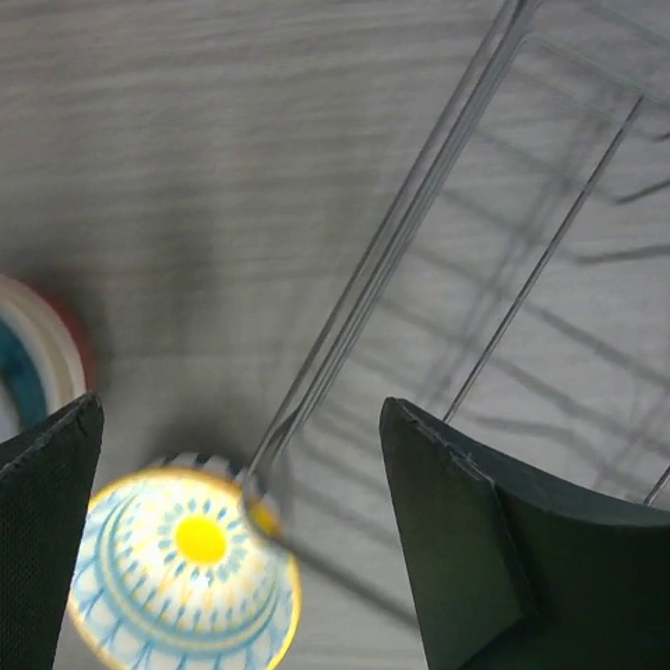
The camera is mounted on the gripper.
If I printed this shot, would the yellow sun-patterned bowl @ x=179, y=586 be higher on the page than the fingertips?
no

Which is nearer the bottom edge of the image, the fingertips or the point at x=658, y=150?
the fingertips

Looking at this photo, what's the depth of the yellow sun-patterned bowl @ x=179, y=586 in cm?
31.5 cm

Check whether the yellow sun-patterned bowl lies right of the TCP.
no

